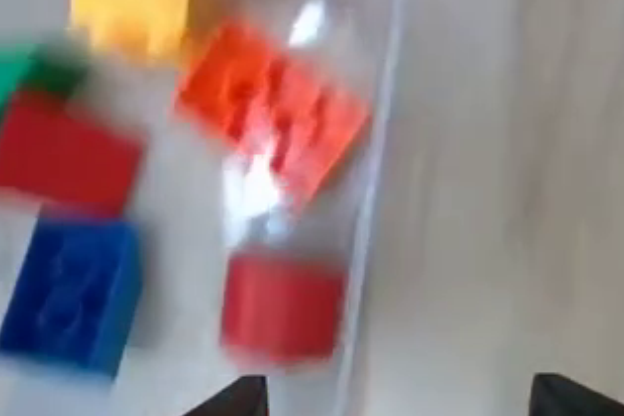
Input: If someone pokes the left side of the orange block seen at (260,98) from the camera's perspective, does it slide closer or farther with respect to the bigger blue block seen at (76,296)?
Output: farther
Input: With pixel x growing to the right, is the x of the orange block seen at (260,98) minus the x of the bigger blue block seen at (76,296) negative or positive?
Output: positive
